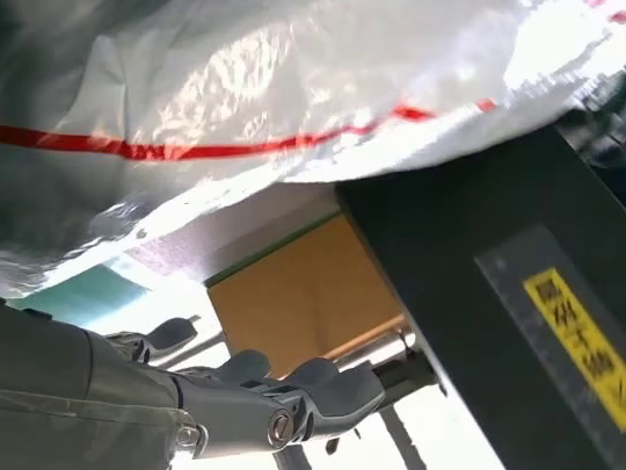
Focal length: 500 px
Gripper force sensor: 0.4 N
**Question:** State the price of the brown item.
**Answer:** Can't tell from the photo.

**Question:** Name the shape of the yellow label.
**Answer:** Rectangular.

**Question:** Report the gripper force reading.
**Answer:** 0.4 N

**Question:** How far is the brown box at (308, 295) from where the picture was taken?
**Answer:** 51.2 cm.

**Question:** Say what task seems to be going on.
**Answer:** Possibly handling a plastic-wrapped package.

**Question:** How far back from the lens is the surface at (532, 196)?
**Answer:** 35.3 cm.

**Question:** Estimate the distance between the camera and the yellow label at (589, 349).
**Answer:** 31.5 cm.

